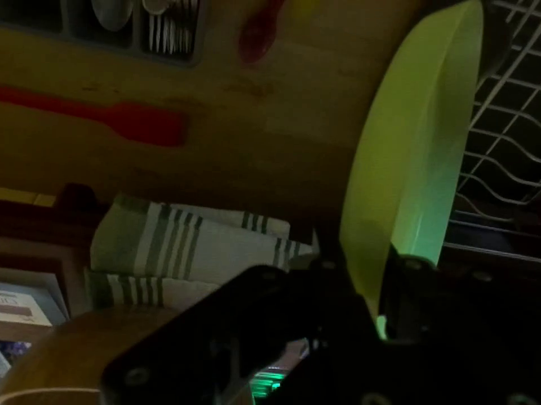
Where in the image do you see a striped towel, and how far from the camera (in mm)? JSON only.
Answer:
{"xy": [187, 242], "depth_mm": 439}

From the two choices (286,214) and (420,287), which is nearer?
(420,287)

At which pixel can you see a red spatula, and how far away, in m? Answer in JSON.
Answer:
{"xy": [142, 120], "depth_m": 0.496}

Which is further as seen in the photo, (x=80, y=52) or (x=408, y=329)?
(x=80, y=52)

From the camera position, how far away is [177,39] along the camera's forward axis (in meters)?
0.391

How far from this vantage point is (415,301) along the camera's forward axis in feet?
0.345

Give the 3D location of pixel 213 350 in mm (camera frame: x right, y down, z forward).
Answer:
(-13, 34, 94)

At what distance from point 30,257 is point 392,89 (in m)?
0.444

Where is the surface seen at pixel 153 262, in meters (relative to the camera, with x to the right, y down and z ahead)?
(-0.125, 0.064, 0.438)

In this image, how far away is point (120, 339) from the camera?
39.2 cm

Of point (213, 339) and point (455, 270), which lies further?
point (455, 270)

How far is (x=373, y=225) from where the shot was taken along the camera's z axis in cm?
14.0

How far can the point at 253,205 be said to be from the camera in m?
0.605

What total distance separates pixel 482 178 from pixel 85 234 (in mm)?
456

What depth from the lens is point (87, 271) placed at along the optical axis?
0.437 m

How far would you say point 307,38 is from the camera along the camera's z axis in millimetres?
425

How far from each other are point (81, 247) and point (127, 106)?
17.1cm

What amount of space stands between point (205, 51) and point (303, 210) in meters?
0.271

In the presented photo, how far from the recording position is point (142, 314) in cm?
44.6
